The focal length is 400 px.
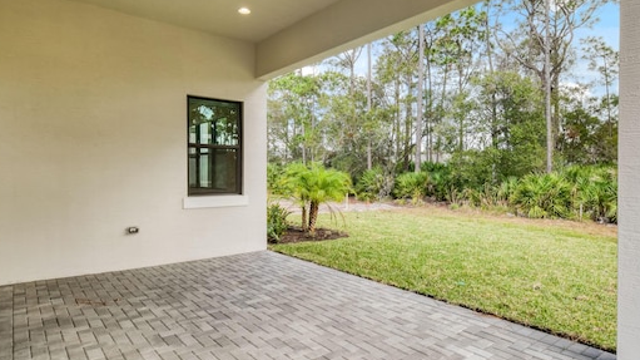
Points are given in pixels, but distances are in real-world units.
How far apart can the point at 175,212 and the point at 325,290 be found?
95.5 inches

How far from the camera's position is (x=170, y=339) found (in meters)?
2.95

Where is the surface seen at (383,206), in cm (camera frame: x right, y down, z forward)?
(196, 80, 1193)

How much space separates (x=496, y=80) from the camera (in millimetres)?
11932

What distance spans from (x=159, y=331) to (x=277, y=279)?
1645mm

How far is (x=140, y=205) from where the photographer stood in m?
5.12

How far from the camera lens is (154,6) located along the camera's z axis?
4716 mm

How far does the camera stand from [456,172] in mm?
11852

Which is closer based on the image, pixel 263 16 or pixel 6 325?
pixel 6 325

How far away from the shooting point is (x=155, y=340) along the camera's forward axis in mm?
2942

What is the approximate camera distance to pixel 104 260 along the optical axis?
4889 millimetres

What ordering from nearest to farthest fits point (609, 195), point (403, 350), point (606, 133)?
point (403, 350), point (609, 195), point (606, 133)

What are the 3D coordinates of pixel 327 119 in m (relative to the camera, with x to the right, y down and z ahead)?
(0.30, -2.21, 14.54)

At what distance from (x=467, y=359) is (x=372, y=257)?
3048 millimetres

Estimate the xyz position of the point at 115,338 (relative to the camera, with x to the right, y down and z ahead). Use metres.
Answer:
(-1.49, 1.16, 3.00)

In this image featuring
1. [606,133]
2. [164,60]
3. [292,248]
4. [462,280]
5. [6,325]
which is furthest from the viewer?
[606,133]

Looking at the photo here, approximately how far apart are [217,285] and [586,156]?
35.4ft

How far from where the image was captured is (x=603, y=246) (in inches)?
235

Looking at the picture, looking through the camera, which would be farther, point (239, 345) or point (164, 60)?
point (164, 60)

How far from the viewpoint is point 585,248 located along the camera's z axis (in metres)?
5.84

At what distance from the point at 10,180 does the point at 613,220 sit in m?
9.94

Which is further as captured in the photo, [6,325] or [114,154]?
[114,154]

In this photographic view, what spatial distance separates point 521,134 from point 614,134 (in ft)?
7.54
